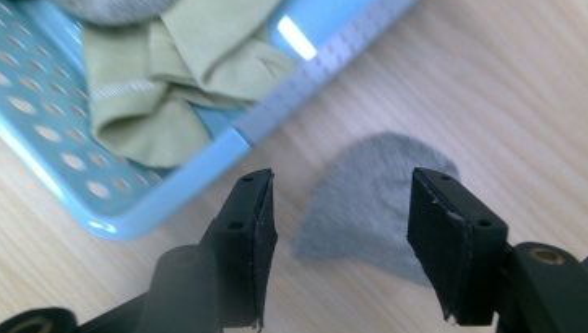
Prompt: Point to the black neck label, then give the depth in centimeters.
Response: No black neck label in this image

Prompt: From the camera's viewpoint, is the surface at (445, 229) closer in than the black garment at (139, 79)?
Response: Black garment not found

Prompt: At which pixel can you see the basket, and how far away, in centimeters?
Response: (325, 78), 12.4 cm

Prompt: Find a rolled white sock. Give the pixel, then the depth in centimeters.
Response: Not in frame

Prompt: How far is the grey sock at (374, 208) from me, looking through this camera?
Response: 20.4 cm

